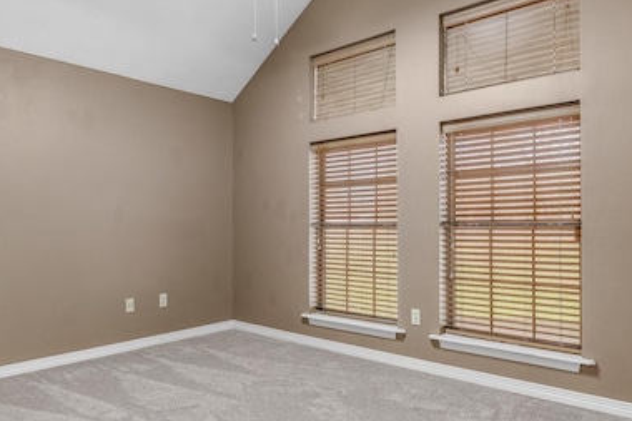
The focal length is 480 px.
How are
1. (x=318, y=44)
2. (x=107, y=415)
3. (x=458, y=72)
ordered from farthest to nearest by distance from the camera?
(x=318, y=44)
(x=458, y=72)
(x=107, y=415)

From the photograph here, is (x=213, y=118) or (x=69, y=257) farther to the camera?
(x=213, y=118)

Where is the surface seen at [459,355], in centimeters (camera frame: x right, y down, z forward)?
(110, 112, 362)

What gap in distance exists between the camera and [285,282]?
16.0 feet

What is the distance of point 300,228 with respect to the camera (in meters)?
4.76

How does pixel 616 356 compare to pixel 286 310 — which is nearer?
pixel 616 356

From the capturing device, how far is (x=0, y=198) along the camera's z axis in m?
3.77

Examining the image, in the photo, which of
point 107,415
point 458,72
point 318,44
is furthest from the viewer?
point 318,44

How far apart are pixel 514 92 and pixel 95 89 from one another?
11.6 feet

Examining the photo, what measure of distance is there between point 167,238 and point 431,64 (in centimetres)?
301

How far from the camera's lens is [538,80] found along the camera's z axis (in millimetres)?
3310

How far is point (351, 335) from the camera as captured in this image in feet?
14.1

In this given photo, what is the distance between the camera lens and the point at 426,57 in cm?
389

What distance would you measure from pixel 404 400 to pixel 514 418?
683 millimetres

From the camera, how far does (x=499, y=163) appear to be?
11.6 ft

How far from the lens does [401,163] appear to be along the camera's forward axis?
402cm

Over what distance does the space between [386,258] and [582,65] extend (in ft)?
6.70

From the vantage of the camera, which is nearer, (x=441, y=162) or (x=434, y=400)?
(x=434, y=400)

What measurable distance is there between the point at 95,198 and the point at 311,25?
2.62 metres

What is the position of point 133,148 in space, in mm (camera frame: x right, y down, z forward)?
(-1754, -583, 4642)

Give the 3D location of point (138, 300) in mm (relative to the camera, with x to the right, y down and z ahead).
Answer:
(-1720, 880, 4612)

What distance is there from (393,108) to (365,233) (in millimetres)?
1121

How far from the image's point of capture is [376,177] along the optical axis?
4292mm
